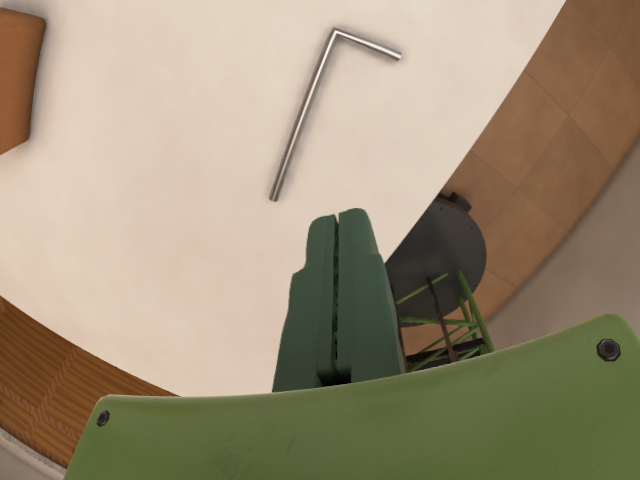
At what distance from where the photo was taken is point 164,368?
519 mm

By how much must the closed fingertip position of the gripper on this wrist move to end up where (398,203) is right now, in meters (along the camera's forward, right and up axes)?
(0.180, 0.069, 0.025)

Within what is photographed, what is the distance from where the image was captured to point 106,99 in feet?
0.891

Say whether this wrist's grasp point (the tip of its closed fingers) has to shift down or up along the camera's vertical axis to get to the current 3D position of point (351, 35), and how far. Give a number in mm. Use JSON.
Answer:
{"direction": "up", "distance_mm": 155}

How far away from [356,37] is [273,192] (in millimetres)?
163

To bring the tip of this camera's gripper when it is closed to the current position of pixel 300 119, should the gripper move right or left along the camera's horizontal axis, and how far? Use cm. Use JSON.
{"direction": "left", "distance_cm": 2.8}

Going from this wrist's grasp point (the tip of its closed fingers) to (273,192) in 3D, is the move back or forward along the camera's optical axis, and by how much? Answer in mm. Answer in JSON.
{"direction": "forward", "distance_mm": 170}

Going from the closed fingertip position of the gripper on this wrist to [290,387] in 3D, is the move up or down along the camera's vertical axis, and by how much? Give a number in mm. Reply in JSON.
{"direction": "down", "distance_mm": 43}

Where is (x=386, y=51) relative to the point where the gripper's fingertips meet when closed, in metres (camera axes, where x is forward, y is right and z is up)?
(0.093, 0.044, 0.144)

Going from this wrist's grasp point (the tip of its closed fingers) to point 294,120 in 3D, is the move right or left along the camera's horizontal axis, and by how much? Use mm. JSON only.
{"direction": "left", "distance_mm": 34}

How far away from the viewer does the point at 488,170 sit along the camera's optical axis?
1.044 metres

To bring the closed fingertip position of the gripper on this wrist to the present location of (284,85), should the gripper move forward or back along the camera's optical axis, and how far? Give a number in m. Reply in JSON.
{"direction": "forward", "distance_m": 0.122}

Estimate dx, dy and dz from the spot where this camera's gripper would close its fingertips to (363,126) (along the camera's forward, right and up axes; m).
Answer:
(0.140, 0.029, 0.091)

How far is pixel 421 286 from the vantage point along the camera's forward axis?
1003mm

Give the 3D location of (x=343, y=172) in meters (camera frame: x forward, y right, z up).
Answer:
(0.311, 0.023, 0.065)

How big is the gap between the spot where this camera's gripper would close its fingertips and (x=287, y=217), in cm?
20.0

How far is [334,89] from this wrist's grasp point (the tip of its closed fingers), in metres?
0.172

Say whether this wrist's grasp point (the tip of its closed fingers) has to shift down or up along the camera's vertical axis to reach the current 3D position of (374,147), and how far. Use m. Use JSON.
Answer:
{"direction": "up", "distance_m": 0.074}
